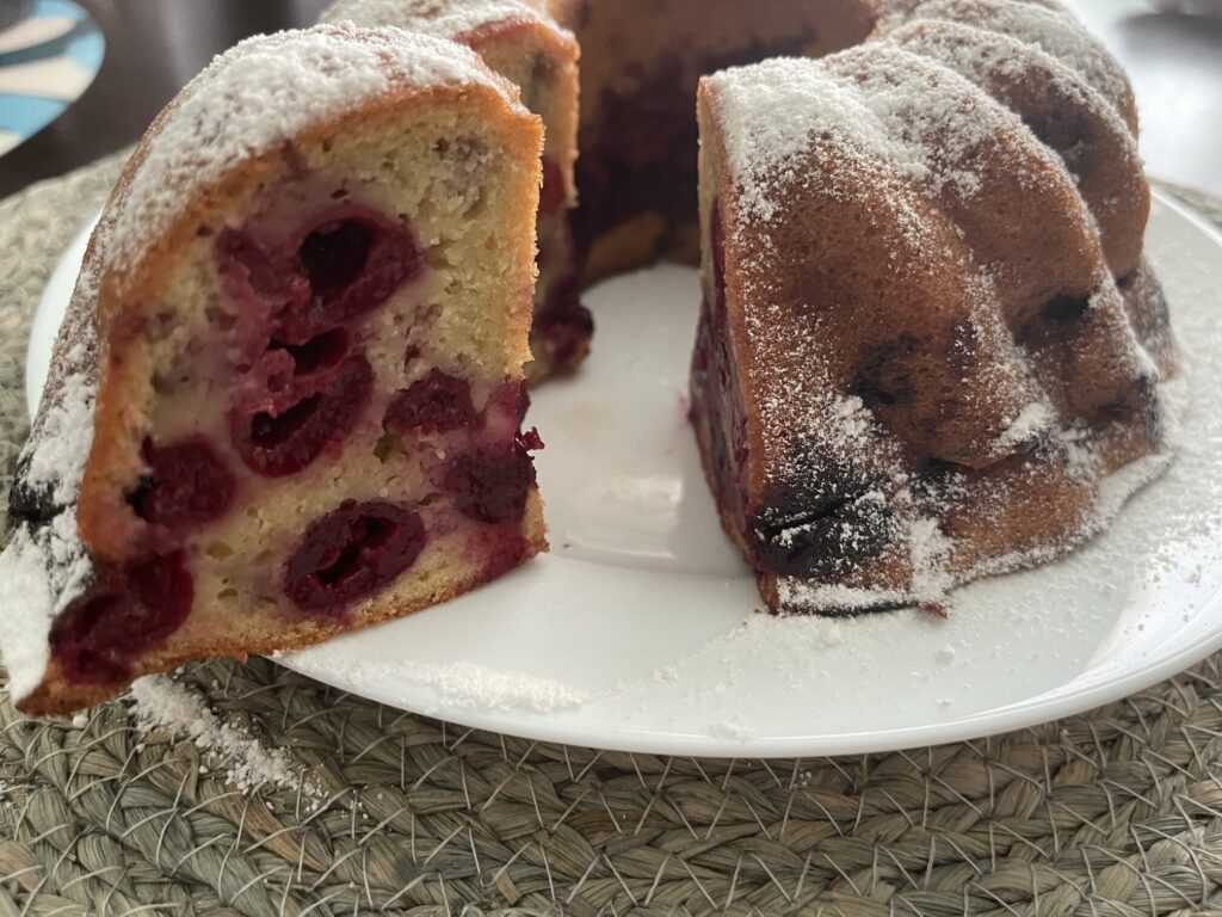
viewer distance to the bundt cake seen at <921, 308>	276 mm
